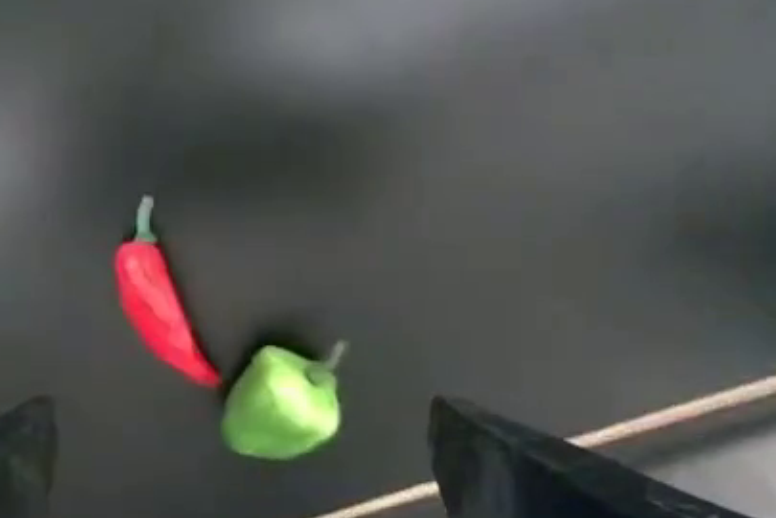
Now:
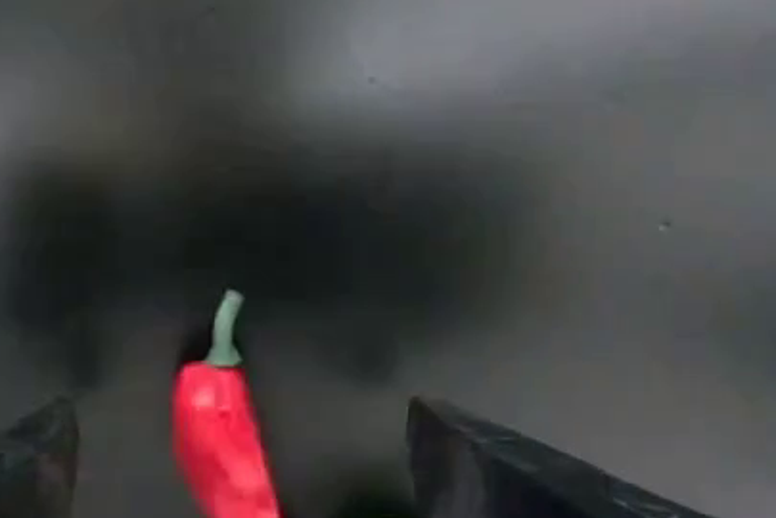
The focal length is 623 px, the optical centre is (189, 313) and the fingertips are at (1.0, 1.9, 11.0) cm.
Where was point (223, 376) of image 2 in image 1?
[145, 249]
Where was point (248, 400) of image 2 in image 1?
[164, 264]
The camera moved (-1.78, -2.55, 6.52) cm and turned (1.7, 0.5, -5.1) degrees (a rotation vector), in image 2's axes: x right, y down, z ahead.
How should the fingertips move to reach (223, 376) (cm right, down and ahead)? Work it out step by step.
Match in image 1: (145, 249)
Lens distortion: small
Without the rotation = (145, 249) rotated by (-1.7, -0.5, 5.1) degrees = (145, 264)
Parallax in y = 264 - 376 = -112 px
Pixels from centre = 264 - 313 = -49 px
Depth = (focal length * move down - pixels from centre * move ahead) / parallax = (623 * (-2.55) - (-49) * 6.52) / (-112) = (-1588.65 - (-319.48)) / (-112) = -1269.17 / (-112) = 11.3 cm
Right of the camera = (x - centre x) * depth / focal length = (223 - 189) * 11.3 / 623 = 0.6 cm
Down from the camera = (y - centre y) * depth / focal length = (376 - 313) * 11.3 / 623 = 1.1 cm
From the fingertips = (right, down, depth) - fingertips = (0.6, 1.1, 11.3) - (1.0, 1.9, 11.0) = (-0.4, -0.8, 0.3) cm
Between the fingers? maybe
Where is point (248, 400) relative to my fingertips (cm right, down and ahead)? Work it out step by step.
Match in image 1: (164, 264)
Lens distortion: small
Without the rotation = (164, 264) rotated by (-1.7, -0.5, 5.1) degrees = (162, 280)
Parallax in y = 280 - 400 = -120 px
Pixels from centre = 280 - 313 = -33 px
Depth = (focal length * move down - pixels from centre * move ahead) / parallax = (623 * (-2.55) - (-33) * 6.52) / (-120) = (-1588.65 - (-215.16)) / (-120) = -1373.49 / (-120) = 11.4 cm
Right of the camera = (x - centre x) * depth / focal length = (248 - 189) * 11.4 / 623 = 1.1 cm
Down from the camera = (y - centre y) * depth / focal length = (400 - 313) * 11.4 / 623 = 1.6 cm
From the fingertips = (right, down, depth) - fingertips = (1.1, 1.6, 11.4) - (1.0, 1.9, 11.0) = (0.1, -0.3, 0.4) cm
Between the fingers? maybe
